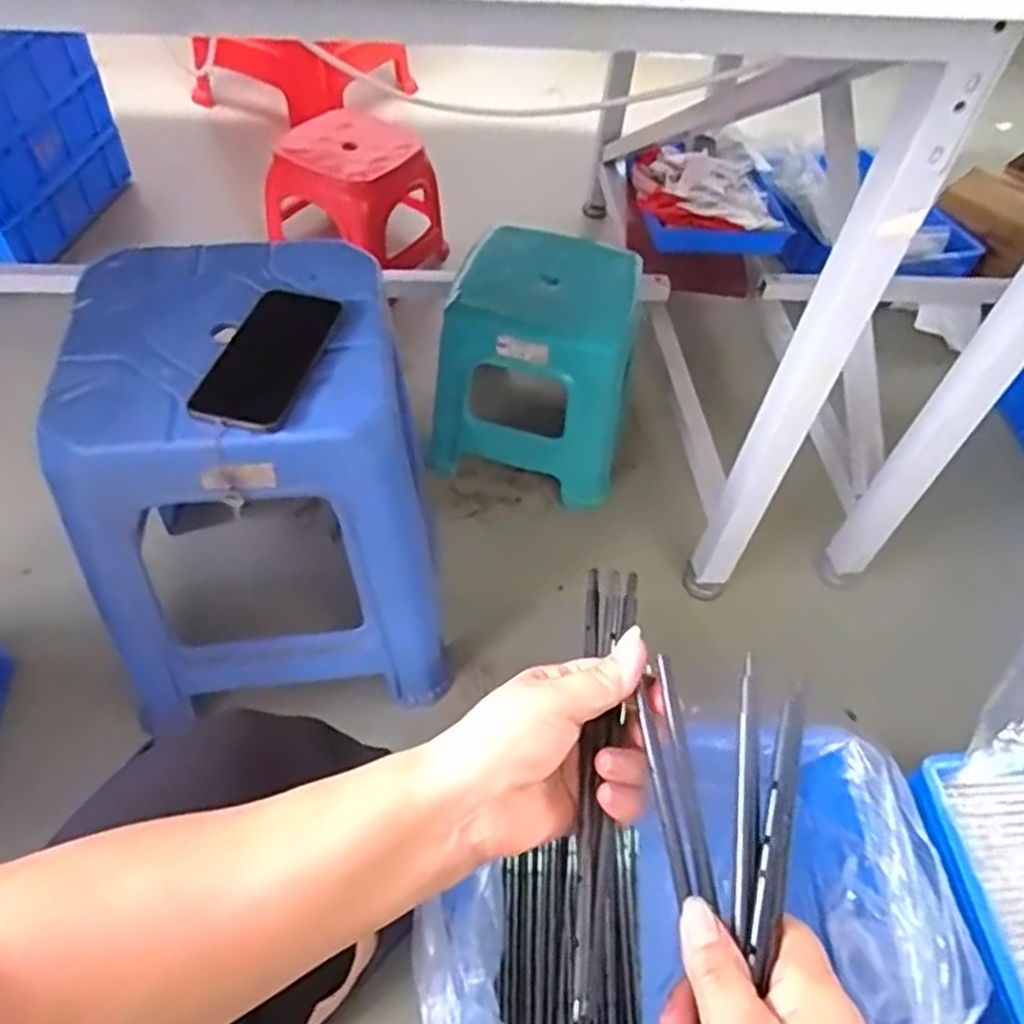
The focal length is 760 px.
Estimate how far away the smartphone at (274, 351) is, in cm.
63.1
